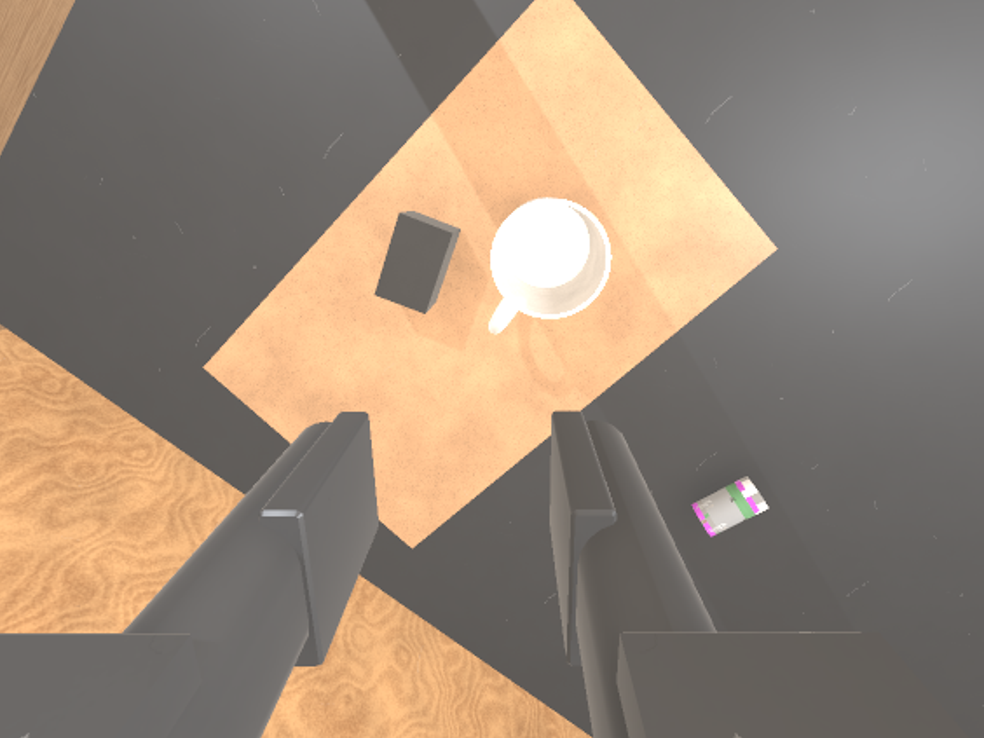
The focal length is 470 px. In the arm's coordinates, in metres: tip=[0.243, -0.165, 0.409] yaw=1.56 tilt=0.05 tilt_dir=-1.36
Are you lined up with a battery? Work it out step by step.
Battery: pixel (730, 506)
Going straight down, the gripper lands at: (516, 256)
Offset right in the picture ≈ 0.205 m
Offset up in the picture ≈ -0.234 m
Picture right, in the arm's axes = (cos(yaw), sin(yaw)) = (cos(1.56), sin(1.56)) = (0.011, 1.000)
Picture up, in the arm's axes = (-sin(yaw), cos(yaw)) = (-1.000, 0.011)
Move = offset right × picture right + offset up × picture up = 0.205 × (0.011, 1.000) + (-0.234) × (-1.000, 0.011) = (0.236, 0.202) m
Goal = tip + move = (0.243, -0.165) + (0.236, 0.202) = (0.479, 0.037) m
Distance to move = √(0.236² + 0.202²) = 0.311 m
Lined up (within 0.02 m)? 0.311 ≥ 0.02, so no
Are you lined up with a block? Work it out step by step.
Block: pixel (417, 260)
Going straight down, the gripper lands at: (516, 256)
Offset right in the picture ≈ -0.079 m
Offset up in the picture ≈ 0.002 m
Picture right, in the arm's axes = (cos(yaw), sin(yaw)) = (cos(1.56), sin(1.56)) = (0.011, 1.000)
Picture up, in the arm's axes = (-sin(yaw), cos(yaw)) = (-1.000, 0.011)
Move = offset right × picture right + offset up × picture up = -0.079 × (0.011, 1.000) + 0.002 × (-1.000, 0.011) = (-0.003, -0.079) m
Goal = tip + move = (0.243, -0.165) + (-0.003, -0.079) = (0.240, -0.244) m
Distance to move = √((-0.003)² + (-0.079)²) = 0.079 m
Lined up (within 0.02 m)? 0.079 ≥ 0.02, so no
